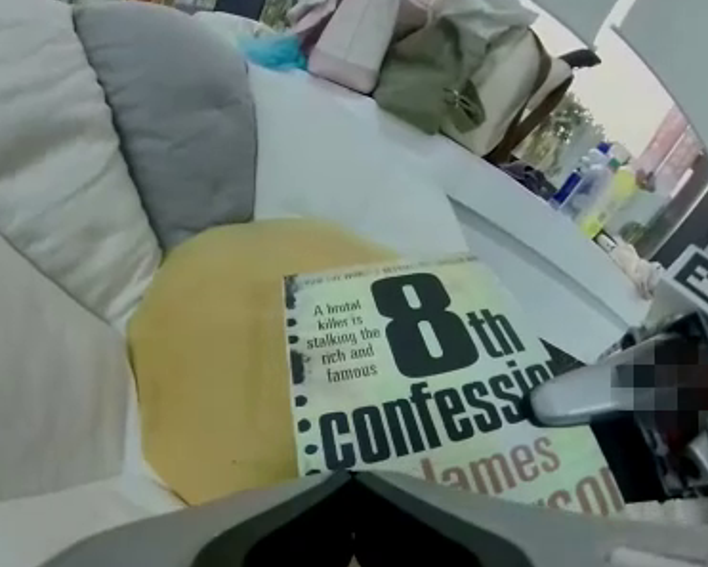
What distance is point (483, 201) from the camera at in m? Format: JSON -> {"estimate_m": 0.553}
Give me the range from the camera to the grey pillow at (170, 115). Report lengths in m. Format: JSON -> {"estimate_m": 0.258}
